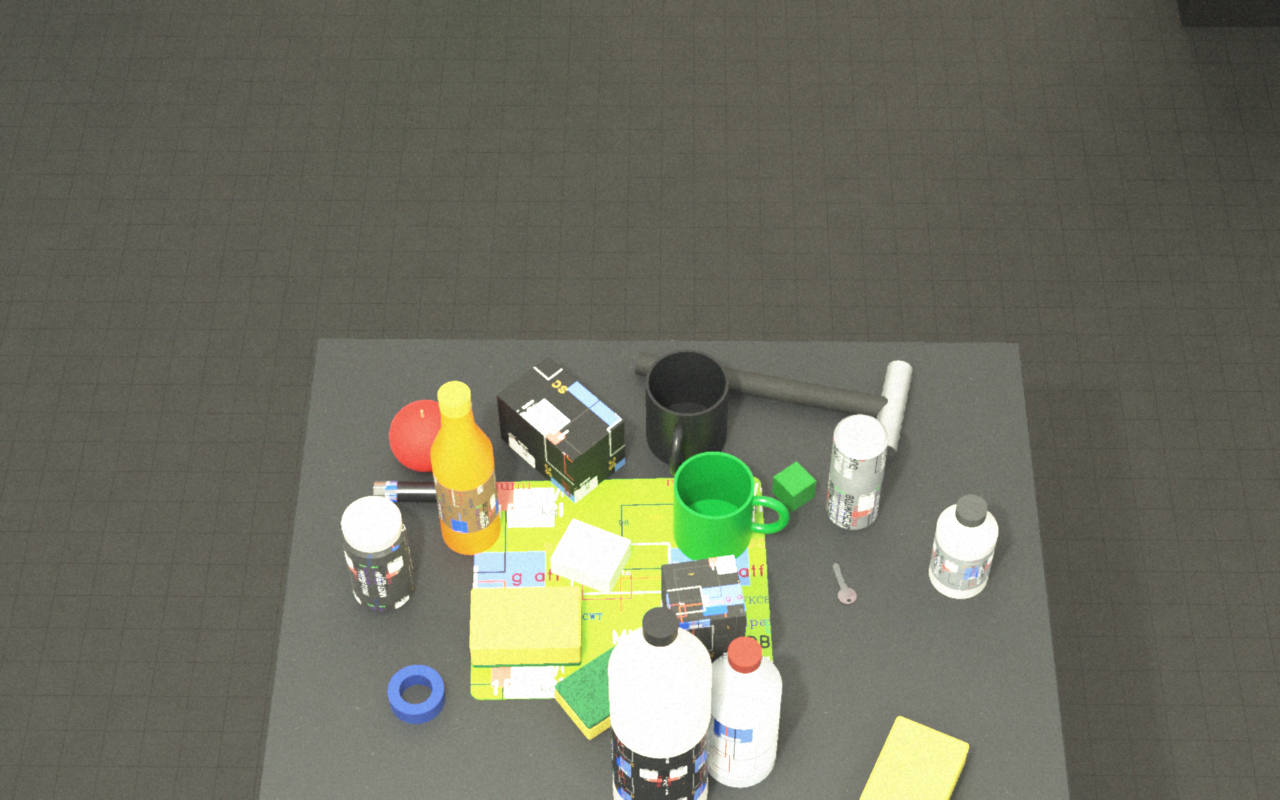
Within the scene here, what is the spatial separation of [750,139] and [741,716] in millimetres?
1876

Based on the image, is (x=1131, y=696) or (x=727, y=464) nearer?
(x=727, y=464)

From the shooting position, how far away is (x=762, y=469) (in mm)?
2262

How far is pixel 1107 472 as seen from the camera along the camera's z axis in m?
3.262

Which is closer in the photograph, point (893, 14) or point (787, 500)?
point (787, 500)

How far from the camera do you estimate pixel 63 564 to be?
3.181 metres

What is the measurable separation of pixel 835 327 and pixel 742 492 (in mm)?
1267

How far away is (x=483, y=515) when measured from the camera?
84.77 inches

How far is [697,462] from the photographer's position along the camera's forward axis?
7.132ft

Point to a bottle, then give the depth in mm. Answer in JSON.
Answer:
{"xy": [743, 715], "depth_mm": 1938}

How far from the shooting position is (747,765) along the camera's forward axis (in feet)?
6.605

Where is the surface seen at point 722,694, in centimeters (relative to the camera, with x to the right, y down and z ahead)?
(7.3, 26.1, 193.8)

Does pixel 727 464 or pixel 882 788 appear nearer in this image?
pixel 882 788

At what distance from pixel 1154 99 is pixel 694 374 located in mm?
1735

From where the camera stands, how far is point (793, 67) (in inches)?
148.36

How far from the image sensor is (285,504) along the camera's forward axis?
10.629ft

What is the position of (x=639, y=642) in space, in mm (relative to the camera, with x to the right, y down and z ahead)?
(0, 202, 1817)

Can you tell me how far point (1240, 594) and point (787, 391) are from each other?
1.135 m
